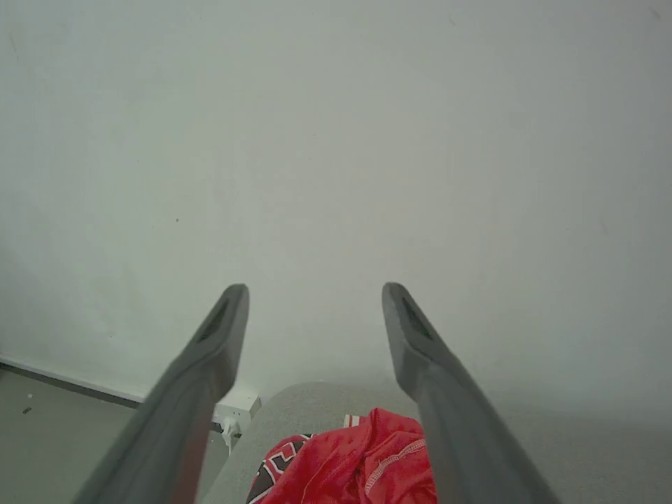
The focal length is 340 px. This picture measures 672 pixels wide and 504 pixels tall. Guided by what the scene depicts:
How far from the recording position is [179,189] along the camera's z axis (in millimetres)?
574

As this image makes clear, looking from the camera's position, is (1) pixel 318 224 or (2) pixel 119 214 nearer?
(1) pixel 318 224

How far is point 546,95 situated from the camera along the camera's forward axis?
382mm

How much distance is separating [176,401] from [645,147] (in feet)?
1.652

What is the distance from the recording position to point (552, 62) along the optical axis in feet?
1.210

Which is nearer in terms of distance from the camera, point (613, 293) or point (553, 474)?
point (553, 474)

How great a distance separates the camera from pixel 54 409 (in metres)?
1.013

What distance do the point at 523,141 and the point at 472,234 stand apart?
12.8 centimetres

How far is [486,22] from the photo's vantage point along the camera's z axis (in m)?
0.372

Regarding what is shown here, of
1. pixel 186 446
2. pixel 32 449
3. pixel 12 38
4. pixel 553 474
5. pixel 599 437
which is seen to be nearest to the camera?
pixel 186 446

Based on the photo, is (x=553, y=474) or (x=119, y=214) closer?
(x=553, y=474)

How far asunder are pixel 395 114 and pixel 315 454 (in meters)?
0.402

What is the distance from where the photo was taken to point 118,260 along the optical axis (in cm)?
68.7

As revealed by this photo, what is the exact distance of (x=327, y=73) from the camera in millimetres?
438

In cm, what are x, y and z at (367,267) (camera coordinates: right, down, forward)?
(4.8, 2.4, 53.0)

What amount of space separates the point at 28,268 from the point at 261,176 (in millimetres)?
717

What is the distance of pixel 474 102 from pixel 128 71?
0.500m

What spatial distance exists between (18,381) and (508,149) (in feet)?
5.396

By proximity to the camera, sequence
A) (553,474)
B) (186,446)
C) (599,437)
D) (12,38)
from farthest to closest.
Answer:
(12,38) → (599,437) → (553,474) → (186,446)

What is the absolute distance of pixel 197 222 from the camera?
1.936 feet

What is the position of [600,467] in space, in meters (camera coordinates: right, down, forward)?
(0.293, 0.239, 0.360)

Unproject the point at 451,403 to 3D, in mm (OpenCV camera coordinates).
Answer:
(23, 30, 66)

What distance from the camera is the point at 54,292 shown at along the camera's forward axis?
2.637ft
